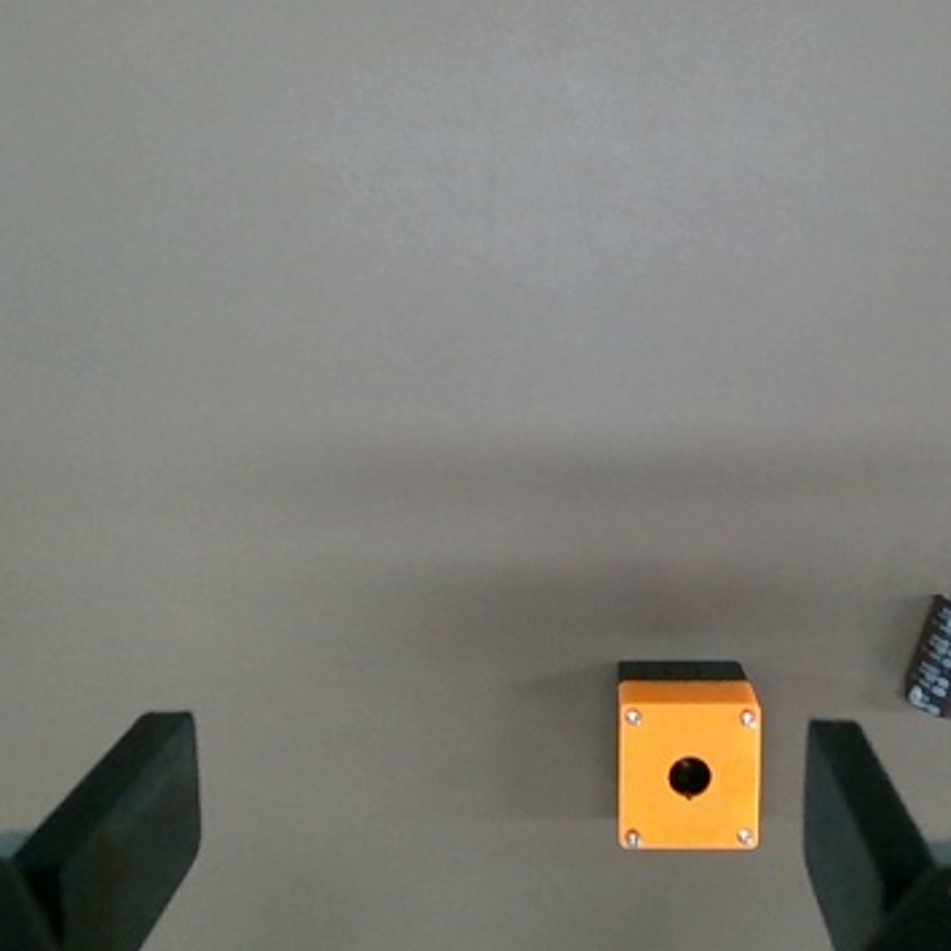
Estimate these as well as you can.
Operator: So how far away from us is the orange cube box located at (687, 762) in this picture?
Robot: Roughly 543 mm.
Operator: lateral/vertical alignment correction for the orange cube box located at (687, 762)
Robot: Right: 70 mm; down: 190 mm.
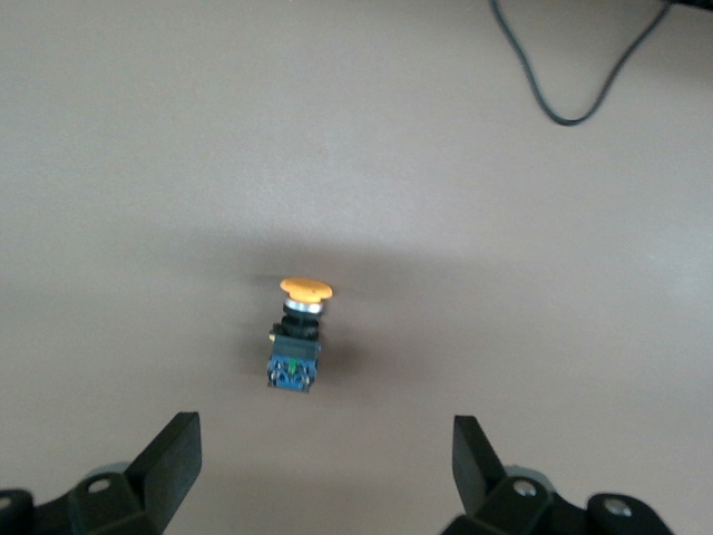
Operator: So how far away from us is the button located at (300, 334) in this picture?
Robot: Roughly 318 mm.
